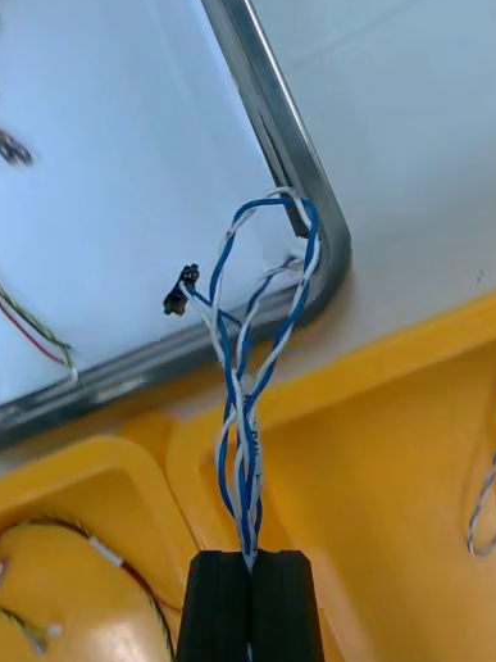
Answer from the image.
camera depth of the point at (436, 489) ... 27 cm.
the point at (287, 113)–the point at (436, 489) distance ... 21 cm.
depth reading for the point at (78, 263) ... 29 cm.
the point at (287, 113) depth estimate ... 24 cm.
camera depth of the point at (267, 230) ... 27 cm.
